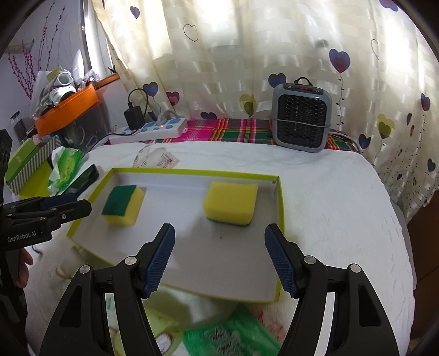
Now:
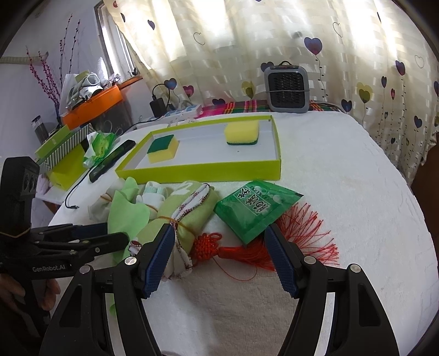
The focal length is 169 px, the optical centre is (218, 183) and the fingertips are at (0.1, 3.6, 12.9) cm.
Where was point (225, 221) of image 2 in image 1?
out of view
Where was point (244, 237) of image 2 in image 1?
out of view
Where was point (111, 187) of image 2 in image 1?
[65, 259]
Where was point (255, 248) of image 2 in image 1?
out of view
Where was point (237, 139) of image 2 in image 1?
[222, 216]
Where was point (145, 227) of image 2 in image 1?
out of view
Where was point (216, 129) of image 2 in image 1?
[195, 182]
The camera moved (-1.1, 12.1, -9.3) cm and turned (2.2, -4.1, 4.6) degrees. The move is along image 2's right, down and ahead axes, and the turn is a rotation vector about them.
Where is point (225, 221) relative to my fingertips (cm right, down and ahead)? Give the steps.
In image 1: out of view, so can't triangulate
Depth by eye ~ 17.1 cm
Right of the camera = (x - centre x) * depth / focal length = (225 - 218) * 17.1 / 169 = 0.7 cm
Down from the camera = (y - centre y) * depth / focal length = (221 - 183) * 17.1 / 169 = 3.8 cm
From the fingertips = (right, down, depth) - fingertips = (0.7, 3.8, 17.1) - (0.1, 3.6, 12.9) = (0.6, 0.2, 4.2) cm
Between the fingers? no
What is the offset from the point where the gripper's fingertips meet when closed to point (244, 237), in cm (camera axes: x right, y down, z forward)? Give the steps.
In image 1: out of view, so can't triangulate
Depth by eye ~ 14.7 cm
Right of the camera ~ 2.4 cm
Down from the camera ~ 4.8 cm
From the fingertips = (right, down, depth) - fingertips = (2.4, 4.8, 14.7) - (0.1, 3.6, 12.9) = (2.3, 1.2, 1.8) cm
Between the fingers? maybe
